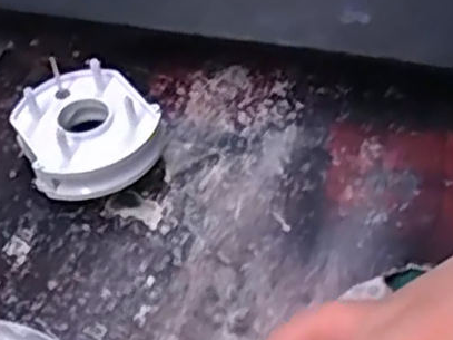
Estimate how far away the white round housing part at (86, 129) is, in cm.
38.3
